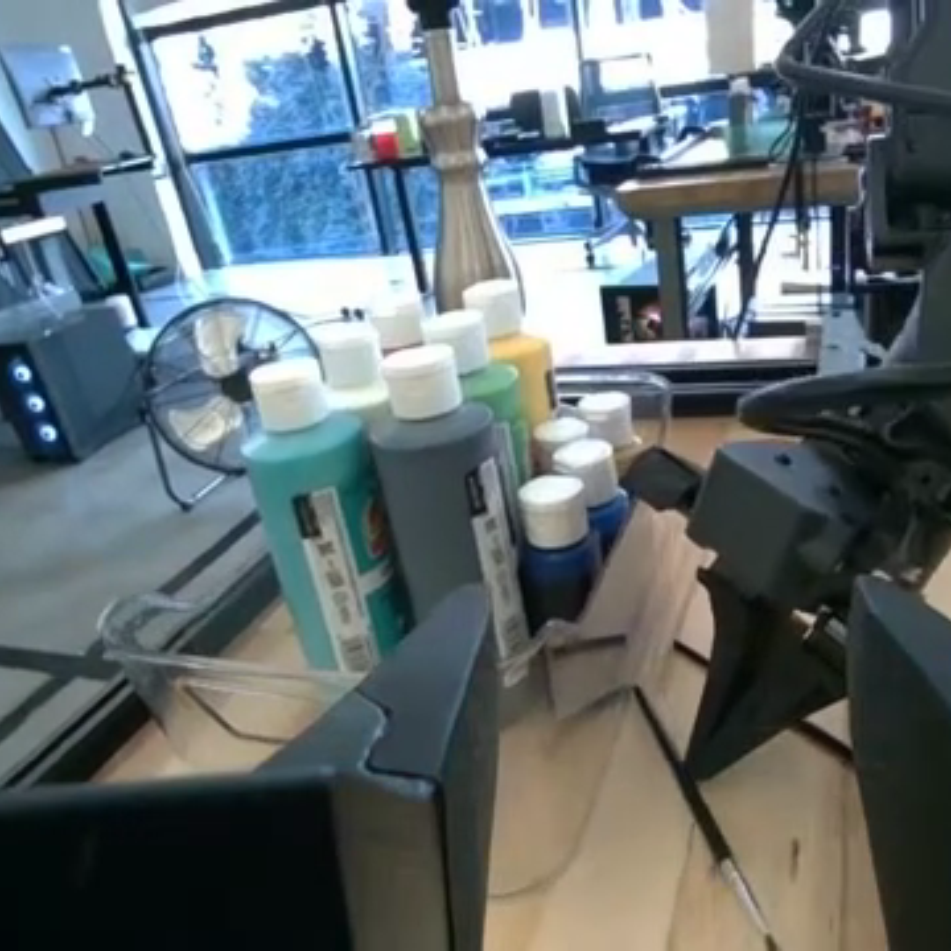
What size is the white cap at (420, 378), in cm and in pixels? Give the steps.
Actual size: about 2.5 cm
Opposite edges: (415, 350), (429, 417)
Size in the image = sqrt((429 - 415)^2 + (417 - 350)^2) = 68 px
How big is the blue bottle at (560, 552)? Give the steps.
Actual size: about 5.9 cm
Opposite edges: (558, 476), (563, 618)
Size in the image = sqrt((563 - 558)^2 + (618 - 476)^2) = 142 px
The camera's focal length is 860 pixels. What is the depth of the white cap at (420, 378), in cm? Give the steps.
Depth = focal length * actual size / size in the image = 860 * 2.5 / 68 = 31.6 cm
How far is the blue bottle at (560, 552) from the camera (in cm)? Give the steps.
Depth = focal length * actual size / size in the image = 860 * 5.9 / 142 = 35.7 cm
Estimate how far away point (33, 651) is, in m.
2.037
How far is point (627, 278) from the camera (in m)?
2.598
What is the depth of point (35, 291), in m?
3.381
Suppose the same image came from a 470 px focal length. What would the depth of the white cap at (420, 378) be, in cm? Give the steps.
Depth = focal length * actual size / size in the image = 470 * 2.5 / 68 = 17.3 cm
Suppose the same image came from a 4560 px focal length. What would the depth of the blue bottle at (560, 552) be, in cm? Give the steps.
Depth = focal length * actual size / size in the image = 4560 * 5.9 / 142 = 189.5 cm
